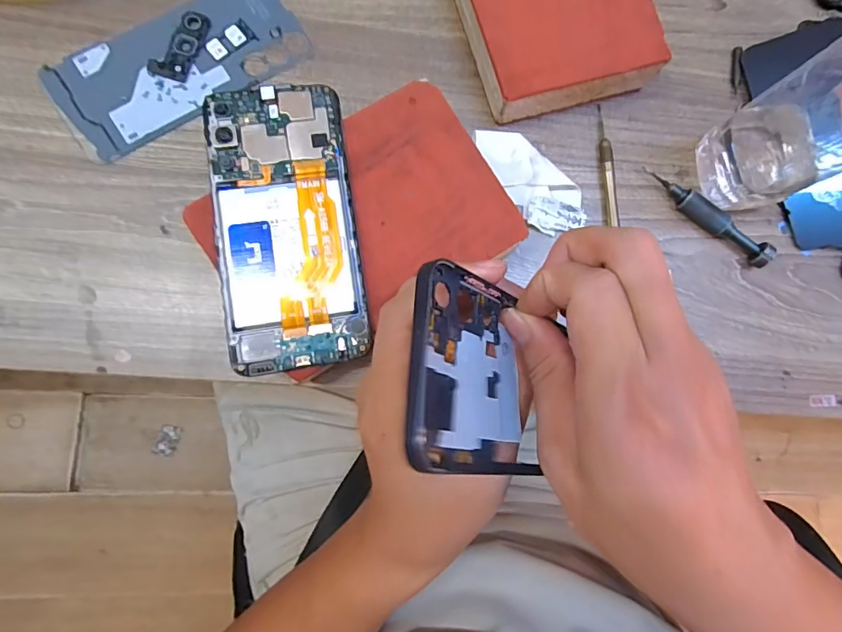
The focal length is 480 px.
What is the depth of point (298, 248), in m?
0.258
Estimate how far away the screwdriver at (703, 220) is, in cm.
32.9
